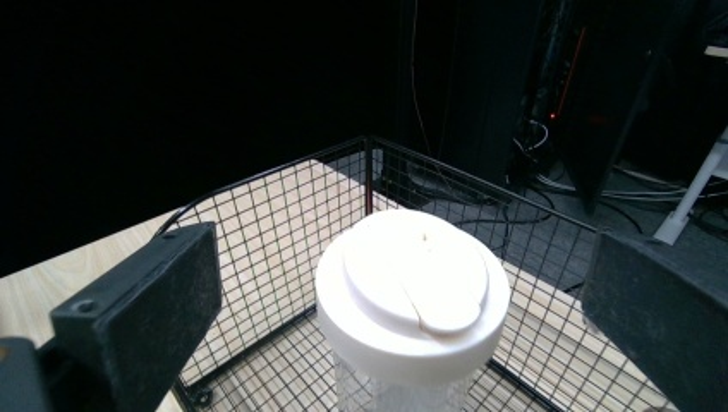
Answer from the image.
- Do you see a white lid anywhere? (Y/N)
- Y.
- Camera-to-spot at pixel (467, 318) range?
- 5.2 inches.
